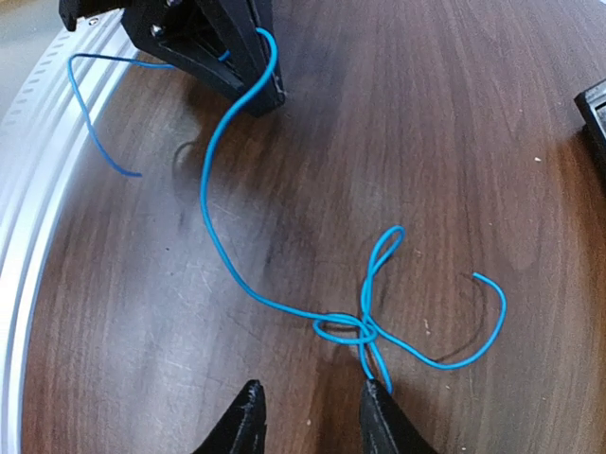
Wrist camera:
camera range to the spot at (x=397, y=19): 20.3 cm
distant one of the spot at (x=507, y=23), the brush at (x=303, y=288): No brush in view
